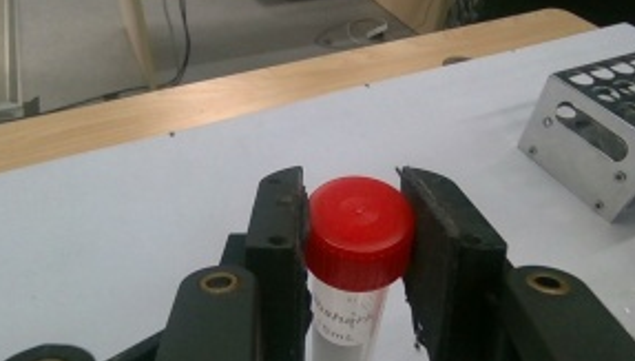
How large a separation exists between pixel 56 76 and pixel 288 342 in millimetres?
1967

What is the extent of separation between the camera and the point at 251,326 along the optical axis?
6.3cm

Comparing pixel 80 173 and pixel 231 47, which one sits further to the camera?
pixel 231 47

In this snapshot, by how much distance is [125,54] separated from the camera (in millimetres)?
1893

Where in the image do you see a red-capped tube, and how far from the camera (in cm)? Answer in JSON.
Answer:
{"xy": [355, 269], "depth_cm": 9.6}

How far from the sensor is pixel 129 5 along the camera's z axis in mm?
1578

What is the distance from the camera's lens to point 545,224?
0.365 m

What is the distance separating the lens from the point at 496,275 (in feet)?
0.259

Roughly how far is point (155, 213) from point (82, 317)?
0.298 ft

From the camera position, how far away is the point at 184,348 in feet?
0.191

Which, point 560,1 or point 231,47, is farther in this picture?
point 231,47

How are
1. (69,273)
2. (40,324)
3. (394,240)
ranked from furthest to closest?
(69,273)
(40,324)
(394,240)

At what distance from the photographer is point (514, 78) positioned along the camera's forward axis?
52.3 centimetres

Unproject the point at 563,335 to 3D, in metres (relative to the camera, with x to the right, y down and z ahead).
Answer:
(0.031, 0.020, 0.061)

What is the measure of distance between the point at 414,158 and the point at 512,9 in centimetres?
130.1

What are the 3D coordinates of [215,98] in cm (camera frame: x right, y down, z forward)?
(-10.5, -8.4, 49.7)

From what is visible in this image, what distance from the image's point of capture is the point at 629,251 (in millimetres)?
350

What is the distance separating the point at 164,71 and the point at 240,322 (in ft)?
6.119
